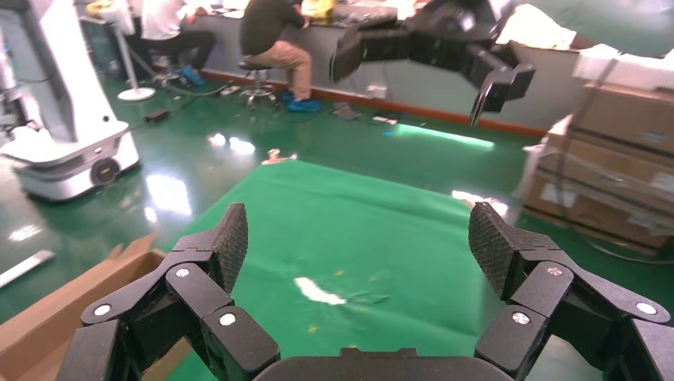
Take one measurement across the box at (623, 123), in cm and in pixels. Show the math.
Physical size ≈ 24.5 cm
Edges: (621, 144), (628, 87)
Apparent size = √((628 − 621)² + (144 − 87)²) = 57 px
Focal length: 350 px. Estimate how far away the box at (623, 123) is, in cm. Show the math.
Distance from the camera = focal length × physical size / apparent size = 350 × 24.5 / 57 = 150.4 cm
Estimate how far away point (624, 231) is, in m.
1.691
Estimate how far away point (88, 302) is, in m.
0.501
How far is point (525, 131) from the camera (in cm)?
277.7
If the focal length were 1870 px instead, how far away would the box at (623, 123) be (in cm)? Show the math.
Distance from the camera = focal length × physical size / apparent size = 1870 × 24.5 / 57 = 803.8 cm
